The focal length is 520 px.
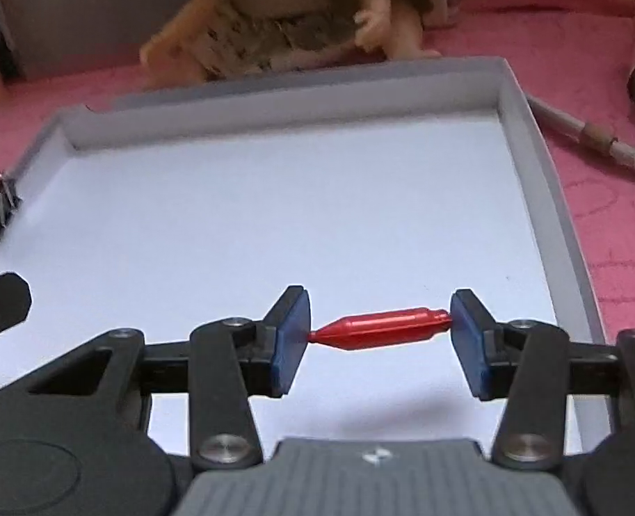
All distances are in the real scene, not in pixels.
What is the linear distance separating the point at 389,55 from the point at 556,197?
6.85 inches

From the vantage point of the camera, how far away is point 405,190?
0.254 metres

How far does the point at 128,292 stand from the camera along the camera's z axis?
0.802ft

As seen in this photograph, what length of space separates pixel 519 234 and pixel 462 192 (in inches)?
1.48

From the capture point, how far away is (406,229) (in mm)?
238

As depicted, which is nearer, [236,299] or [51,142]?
[236,299]

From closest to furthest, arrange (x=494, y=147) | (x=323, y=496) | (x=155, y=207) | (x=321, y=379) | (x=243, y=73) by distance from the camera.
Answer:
(x=323, y=496) → (x=321, y=379) → (x=494, y=147) → (x=155, y=207) → (x=243, y=73)

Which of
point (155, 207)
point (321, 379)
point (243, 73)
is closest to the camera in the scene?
point (321, 379)

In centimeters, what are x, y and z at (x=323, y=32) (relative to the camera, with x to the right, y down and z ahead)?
(0.2, -15.5, 33.5)

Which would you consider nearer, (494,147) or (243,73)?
(494,147)

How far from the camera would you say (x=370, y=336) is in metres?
0.129

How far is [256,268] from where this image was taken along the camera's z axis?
0.240m

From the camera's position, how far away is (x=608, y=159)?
0.786 feet

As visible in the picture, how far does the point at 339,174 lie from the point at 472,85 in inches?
3.68

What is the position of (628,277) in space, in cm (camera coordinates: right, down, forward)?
(13.2, 1.2, 19.5)

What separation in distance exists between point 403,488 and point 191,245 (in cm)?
21.9

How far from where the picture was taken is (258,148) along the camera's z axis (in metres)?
0.297

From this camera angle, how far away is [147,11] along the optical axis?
412 mm

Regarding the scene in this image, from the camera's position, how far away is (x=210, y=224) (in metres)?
0.265

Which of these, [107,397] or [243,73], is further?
[243,73]

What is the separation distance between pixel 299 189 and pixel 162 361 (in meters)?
0.185

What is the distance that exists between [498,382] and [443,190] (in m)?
0.166

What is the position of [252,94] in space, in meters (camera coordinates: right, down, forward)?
(-0.040, -0.095, 0.294)
